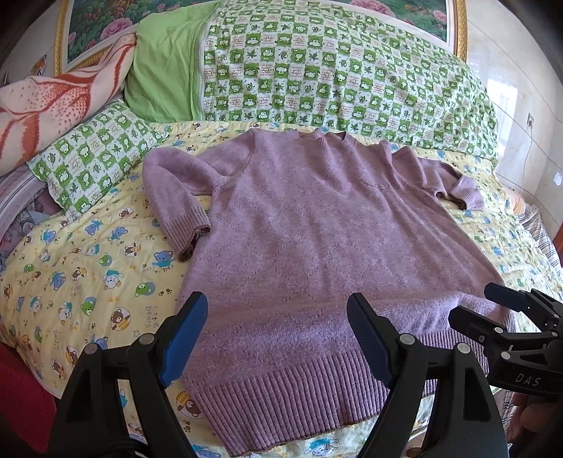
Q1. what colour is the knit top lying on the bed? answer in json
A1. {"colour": "dusty purple"}

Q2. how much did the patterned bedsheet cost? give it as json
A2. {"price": null, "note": "can't tell from the photo"}

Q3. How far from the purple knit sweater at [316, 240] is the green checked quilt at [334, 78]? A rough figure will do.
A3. 45 cm

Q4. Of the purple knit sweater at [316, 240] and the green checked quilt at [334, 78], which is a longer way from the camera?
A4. the green checked quilt

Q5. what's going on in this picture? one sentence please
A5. a long-sleeved knit top is spread out on a bed with a cartoon-print sheet, with black gripper parts reaching in from the bottom and right.

